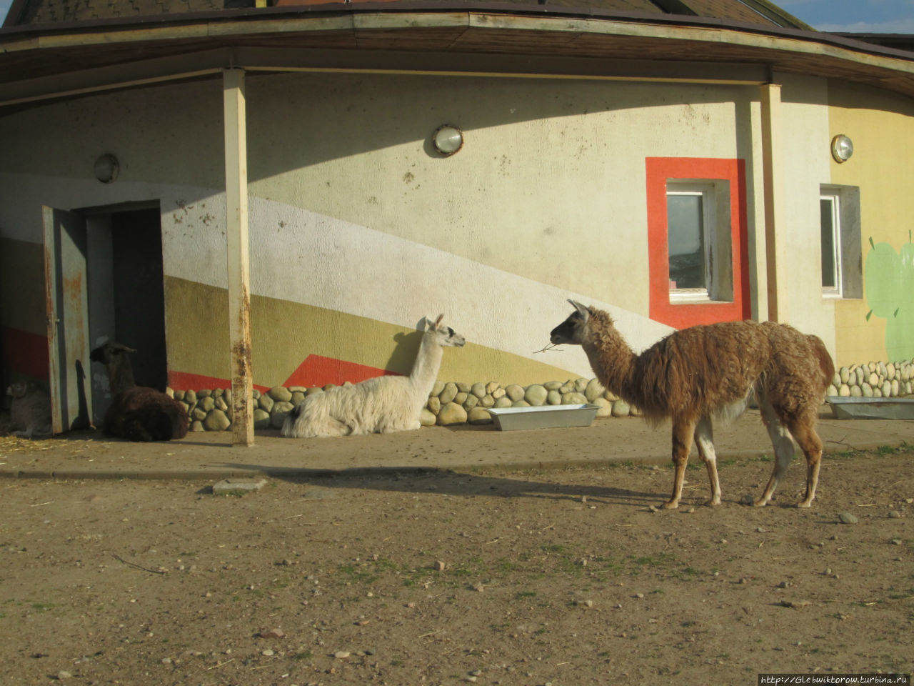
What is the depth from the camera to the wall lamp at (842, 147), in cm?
1017.2
